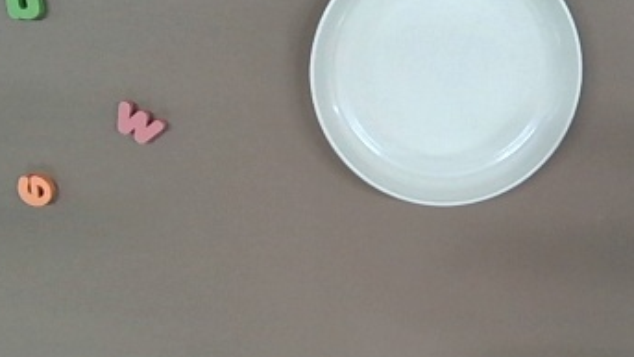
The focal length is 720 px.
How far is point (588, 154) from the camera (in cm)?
56.8
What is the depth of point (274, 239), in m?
0.59
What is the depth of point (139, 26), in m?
0.53
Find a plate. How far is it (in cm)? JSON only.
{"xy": [446, 67], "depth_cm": 54.0}
